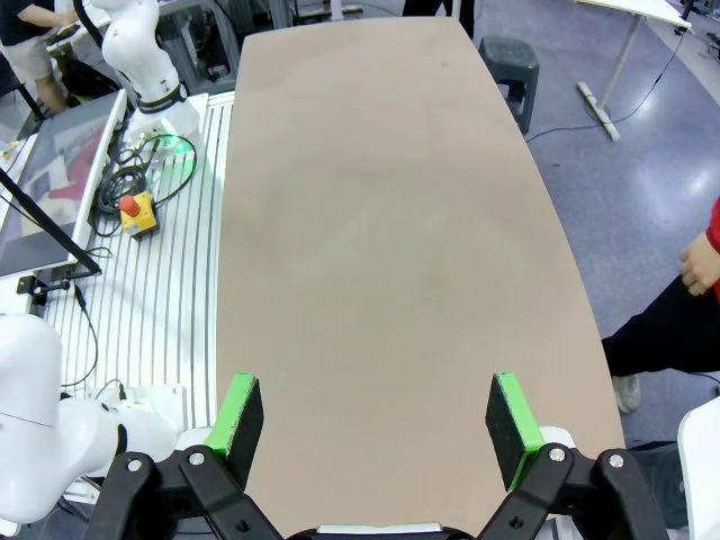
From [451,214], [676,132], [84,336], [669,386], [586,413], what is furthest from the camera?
[676,132]

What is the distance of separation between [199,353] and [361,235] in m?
0.38

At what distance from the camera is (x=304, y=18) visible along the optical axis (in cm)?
230.4

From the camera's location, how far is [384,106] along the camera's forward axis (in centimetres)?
80.2

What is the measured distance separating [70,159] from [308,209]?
0.80 meters

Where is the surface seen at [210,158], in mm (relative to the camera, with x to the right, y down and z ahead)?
(-380, -304, 948)

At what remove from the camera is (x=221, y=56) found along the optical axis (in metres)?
2.10

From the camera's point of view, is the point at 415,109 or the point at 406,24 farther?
the point at 406,24

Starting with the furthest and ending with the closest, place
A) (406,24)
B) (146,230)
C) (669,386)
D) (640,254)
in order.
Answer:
1. (640,254)
2. (669,386)
3. (406,24)
4. (146,230)

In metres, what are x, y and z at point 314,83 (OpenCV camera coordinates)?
(-0.107, -0.441, 0.846)

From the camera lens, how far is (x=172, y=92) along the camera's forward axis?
2.800ft

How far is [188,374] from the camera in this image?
71.3 centimetres

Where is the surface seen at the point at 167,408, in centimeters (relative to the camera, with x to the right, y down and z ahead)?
(-36.0, 24.0, 66.9)

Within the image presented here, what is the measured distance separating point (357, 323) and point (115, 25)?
2.543 feet

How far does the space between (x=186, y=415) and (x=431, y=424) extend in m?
0.45

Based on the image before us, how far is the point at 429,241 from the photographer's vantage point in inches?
25.88

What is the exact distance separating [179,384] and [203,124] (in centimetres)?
70.2

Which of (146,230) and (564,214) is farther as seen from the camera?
(564,214)

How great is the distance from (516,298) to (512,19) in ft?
9.58

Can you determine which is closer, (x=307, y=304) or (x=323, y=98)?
(x=307, y=304)

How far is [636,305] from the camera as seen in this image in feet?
4.97

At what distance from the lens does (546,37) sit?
7.913ft

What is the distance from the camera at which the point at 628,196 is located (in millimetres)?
1769
